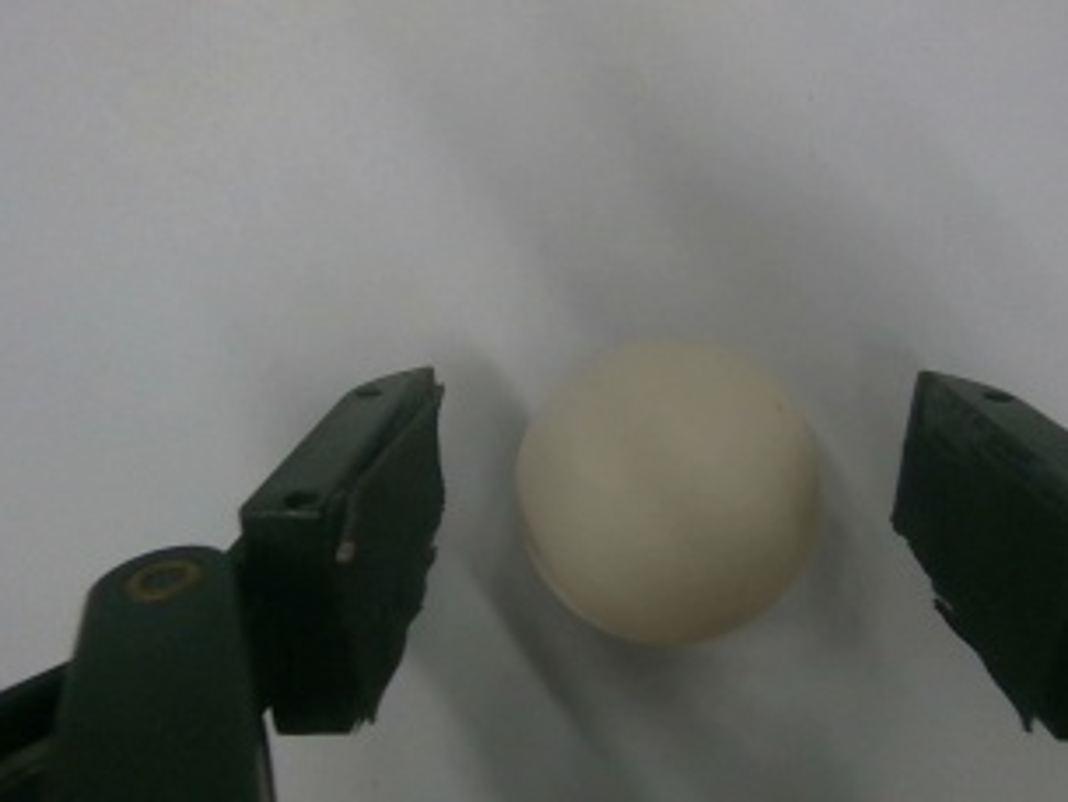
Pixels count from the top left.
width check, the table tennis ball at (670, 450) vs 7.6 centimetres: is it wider nope
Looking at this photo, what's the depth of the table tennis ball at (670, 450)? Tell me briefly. About 9.0 centimetres from the camera.
